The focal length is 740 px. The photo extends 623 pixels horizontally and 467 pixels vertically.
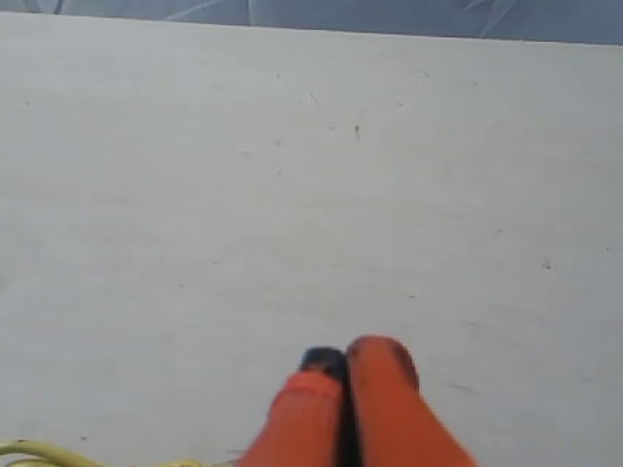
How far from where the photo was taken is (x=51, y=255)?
42.8 centimetres

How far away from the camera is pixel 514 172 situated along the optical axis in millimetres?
484

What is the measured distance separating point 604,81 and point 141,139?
366 mm

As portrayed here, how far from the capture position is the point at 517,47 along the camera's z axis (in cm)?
64.0

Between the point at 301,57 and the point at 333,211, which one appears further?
the point at 301,57

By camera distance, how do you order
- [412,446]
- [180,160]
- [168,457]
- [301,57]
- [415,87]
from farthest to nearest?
[301,57], [415,87], [180,160], [168,457], [412,446]

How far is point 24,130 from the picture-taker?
1.774ft

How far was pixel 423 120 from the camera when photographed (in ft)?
1.780

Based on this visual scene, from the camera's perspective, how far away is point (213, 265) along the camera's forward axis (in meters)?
0.417

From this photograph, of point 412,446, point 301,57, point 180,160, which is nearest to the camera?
point 412,446

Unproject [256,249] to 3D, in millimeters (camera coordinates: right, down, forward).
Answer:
(-31, 9, 428)

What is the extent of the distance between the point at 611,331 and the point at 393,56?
0.340 metres

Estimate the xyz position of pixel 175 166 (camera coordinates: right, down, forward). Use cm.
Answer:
(-9.1, -4.5, 49.8)

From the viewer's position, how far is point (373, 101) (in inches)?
22.33

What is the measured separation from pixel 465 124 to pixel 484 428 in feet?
0.884

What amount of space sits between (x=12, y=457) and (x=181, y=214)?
17.9cm

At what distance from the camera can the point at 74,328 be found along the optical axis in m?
0.381

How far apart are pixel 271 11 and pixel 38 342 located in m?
0.557

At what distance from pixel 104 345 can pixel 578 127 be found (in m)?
0.360

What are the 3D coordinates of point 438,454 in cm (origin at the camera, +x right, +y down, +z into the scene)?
(1.4, 2.5, 8.3)

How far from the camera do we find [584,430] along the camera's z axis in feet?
1.062

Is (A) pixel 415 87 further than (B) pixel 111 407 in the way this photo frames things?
Yes

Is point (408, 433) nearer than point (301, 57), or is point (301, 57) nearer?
point (408, 433)
